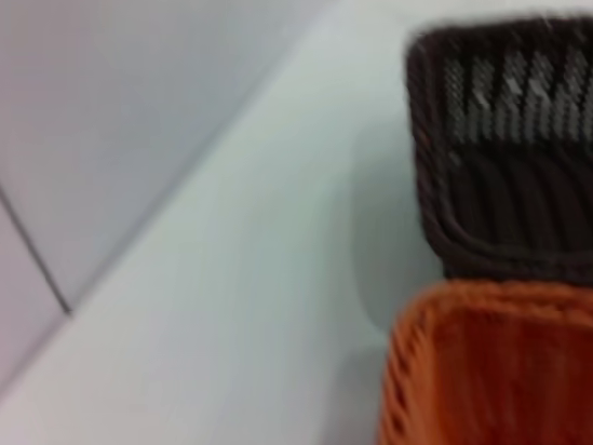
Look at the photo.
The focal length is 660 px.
which one is more distant the surface at x=166, y=273 or the surface at x=580, y=281
Return JSON. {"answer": "surface at x=166, y=273"}
which one is more distant the surface at x=580, y=423 or the surface at x=137, y=375
Return JSON. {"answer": "surface at x=137, y=375"}
which one is more distant the surface at x=355, y=119 or the surface at x=538, y=37
Return JSON. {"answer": "surface at x=355, y=119"}
Tell me how far it is between the surface at x=580, y=281 and the surface at x=580, y=423. [m] Return JSON. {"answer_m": 0.078}
